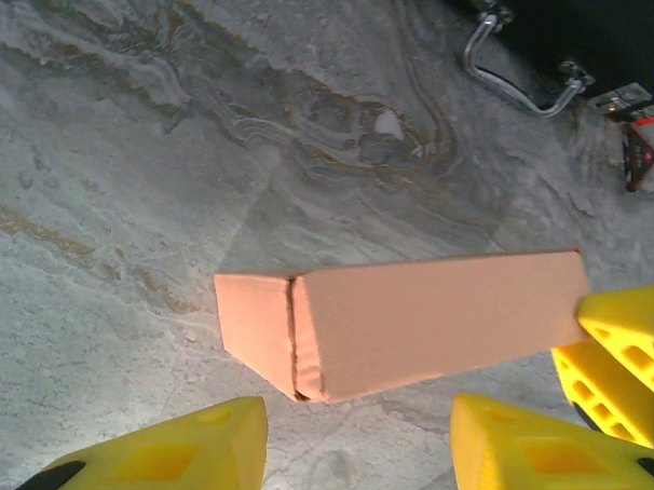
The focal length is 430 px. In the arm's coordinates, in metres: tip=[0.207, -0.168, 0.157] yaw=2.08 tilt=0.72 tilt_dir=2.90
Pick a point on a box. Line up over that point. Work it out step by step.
Box: at (339, 334)
Where the gripper would land: (257, 366)
Offset right in the image ≈ 0.017 m
Offset up in the image ≈ 0.014 m
Image right, in the arm's axes = (cos(yaw), sin(yaw)) = (cos(2.08), sin(2.08)) = (-0.487, 0.873)
Image up, in the arm's axes = (-sin(yaw), cos(yaw)) = (-0.873, -0.487)
Move = offset right × image right + offset up × image up = 0.017 × (-0.487, 0.873) + 0.014 × (-0.873, -0.487) = (-0.021, 0.008) m
Goal = tip + move = (0.207, -0.168) + (-0.021, 0.008) = (0.186, -0.160) m
Length of the move = √((-0.021)² + 0.008²) = 0.022 m
Already lined up (within 0.02 m)? 0.022 ≥ 0.02, so no
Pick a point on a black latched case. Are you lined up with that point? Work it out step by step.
Black latched case: at (624, 49)
Where the gripper would land: (257, 366)
Offset right in the image ≈ 0.265 m
Offset up in the image ≈ 0.197 m
Image right, in the arm's axes = (cos(yaw), sin(yaw)) = (cos(2.08), sin(2.08)) = (-0.487, 0.873)
Image up, in the arm's axes = (-sin(yaw), cos(yaw)) = (-0.873, -0.487)
Move = offset right × image right + offset up × image up = 0.265 × (-0.487, 0.873) + 0.197 × (-0.873, -0.487) = (-0.301, 0.135) m
Goal = tip + move = (0.207, -0.168) + (-0.301, 0.135) = (-0.094, -0.033) m
Length of the move = √((-0.301)² + 0.135²) = 0.330 m
Lined up (within 0.02 m)? 0.330 ≥ 0.02, so no
